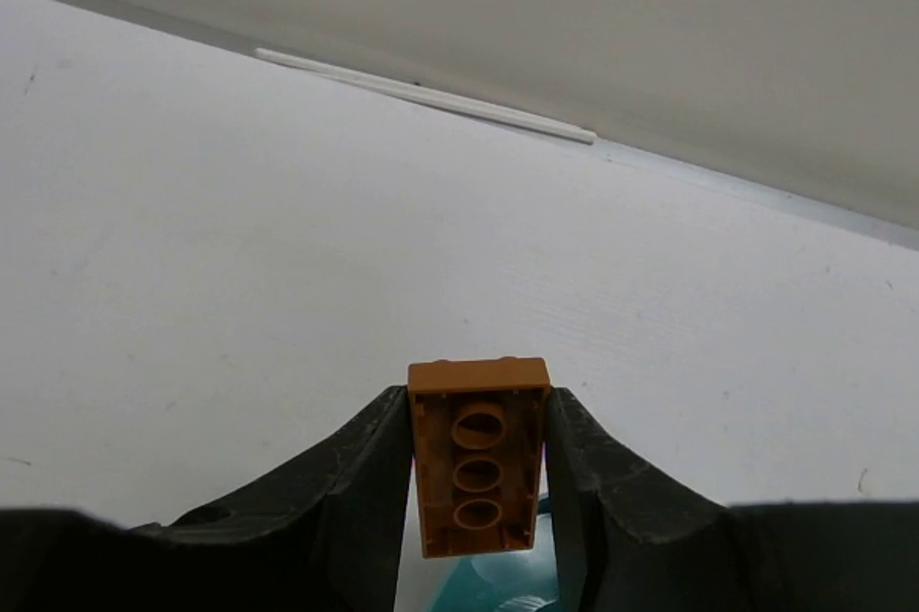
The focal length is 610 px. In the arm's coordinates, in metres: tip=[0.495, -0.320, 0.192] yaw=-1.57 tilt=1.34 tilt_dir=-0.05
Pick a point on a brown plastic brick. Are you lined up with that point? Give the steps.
Brown plastic brick: pixel (476, 409)
Spot straight below the gripper: (476, 399)
Gap right in the image ≈ -0.002 m
Gap up in the image ≈ -0.005 m
Image right, in the arm's axes = (cos(yaw), sin(yaw)) = (cos(-1.57), sin(-1.57)) = (0.001, -1.000)
Image up, in the arm's axes = (-sin(yaw), cos(yaw)) = (1.000, 0.001)
Move = gap right × image right + gap up × image up = -0.002 × (0.001, -1.000) + (-0.005) × (1.000, 0.001) = (-0.005, 0.002) m
New position = tip + move = (0.495, -0.320) + (-0.005, 0.002) = (0.490, -0.318) m
Length of the move = √((-0.005)² + 0.002²) = 0.005 m
Lined up (within 0.02 m)? 0.005 < 0.02, so yes
